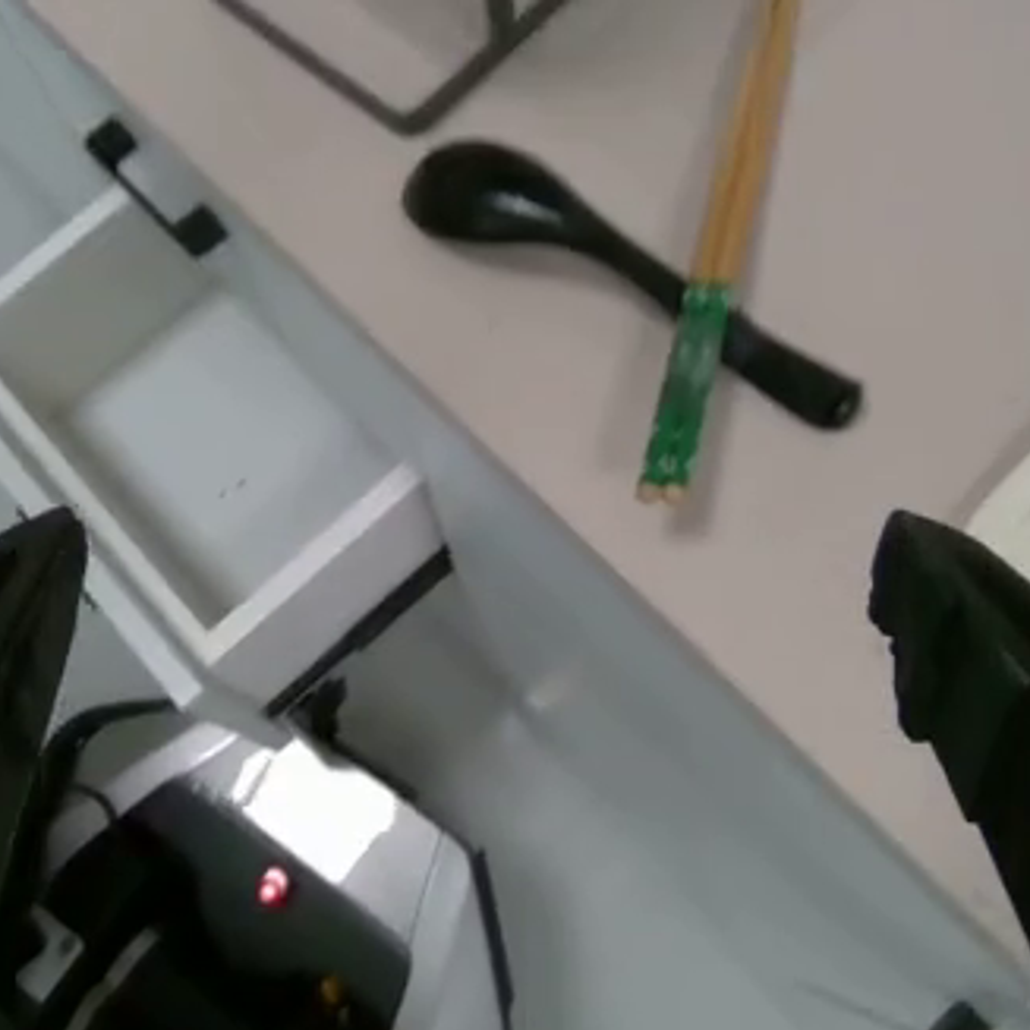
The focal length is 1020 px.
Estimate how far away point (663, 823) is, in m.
0.802
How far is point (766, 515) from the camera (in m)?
0.303
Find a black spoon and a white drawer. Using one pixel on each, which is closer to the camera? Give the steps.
Black spoon: at (486, 200), depth ≈ 32.2 cm
White drawer: at (127, 395), depth ≈ 81.9 cm
Compare the depths: 32.2 < 81.9
Closer: black spoon
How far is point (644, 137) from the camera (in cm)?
34.8
